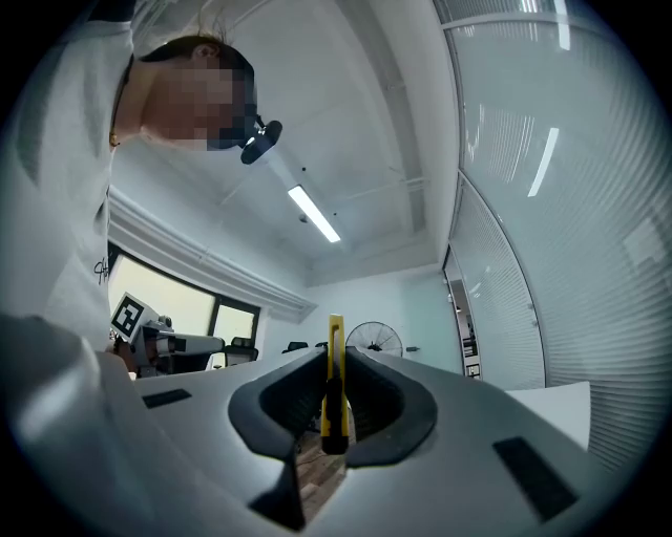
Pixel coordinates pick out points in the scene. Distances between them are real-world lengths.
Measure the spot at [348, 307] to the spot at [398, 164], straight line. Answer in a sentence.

The distance from the spot at [348, 307] to the spot at [398, 164] is 2.76 m.

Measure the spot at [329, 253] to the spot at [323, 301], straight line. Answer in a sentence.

The distance from the spot at [329, 253] to the spot at [323, 301] is 1.26 m.

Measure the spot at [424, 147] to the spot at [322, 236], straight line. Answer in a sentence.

The distance from the spot at [424, 147] to the spot at [322, 236] is 2.54 m.

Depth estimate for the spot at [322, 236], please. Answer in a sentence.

The distance between the lens and the spot at [322, 236] is 3.51 m.

